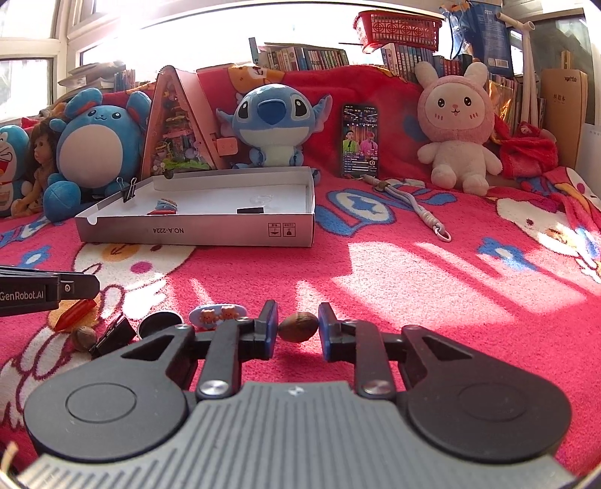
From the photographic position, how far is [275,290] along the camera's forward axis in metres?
0.216

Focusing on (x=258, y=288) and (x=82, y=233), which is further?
(x=82, y=233)

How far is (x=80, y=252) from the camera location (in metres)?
0.266

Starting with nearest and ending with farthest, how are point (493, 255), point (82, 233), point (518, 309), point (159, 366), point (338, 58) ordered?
point (159, 366), point (518, 309), point (493, 255), point (82, 233), point (338, 58)

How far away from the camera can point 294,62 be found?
1.829 feet

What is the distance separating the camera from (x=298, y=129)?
0.458 m

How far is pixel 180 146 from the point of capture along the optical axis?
47.5 cm

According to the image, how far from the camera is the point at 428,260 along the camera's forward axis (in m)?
0.240

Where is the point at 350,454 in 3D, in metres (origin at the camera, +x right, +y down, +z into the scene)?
(0.009, 0.037, 0.037)

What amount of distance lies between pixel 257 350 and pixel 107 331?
120 millimetres

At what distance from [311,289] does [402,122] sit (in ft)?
1.585

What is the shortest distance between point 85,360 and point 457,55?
841 millimetres

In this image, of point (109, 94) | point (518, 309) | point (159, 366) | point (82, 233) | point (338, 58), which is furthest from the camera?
point (338, 58)

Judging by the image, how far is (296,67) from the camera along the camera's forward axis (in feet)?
1.843

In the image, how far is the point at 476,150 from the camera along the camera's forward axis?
437mm

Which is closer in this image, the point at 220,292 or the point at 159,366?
the point at 159,366

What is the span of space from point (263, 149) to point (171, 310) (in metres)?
0.355

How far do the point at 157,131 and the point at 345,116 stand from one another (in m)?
0.375

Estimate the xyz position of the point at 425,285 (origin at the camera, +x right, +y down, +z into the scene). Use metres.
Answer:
(0.103, 0.036, 0.207)

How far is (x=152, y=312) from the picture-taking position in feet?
0.610

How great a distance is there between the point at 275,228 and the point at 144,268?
5.26 inches

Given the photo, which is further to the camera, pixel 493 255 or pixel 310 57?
pixel 310 57

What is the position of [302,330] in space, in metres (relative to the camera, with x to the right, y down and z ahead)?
(0.002, 0.045, 0.133)
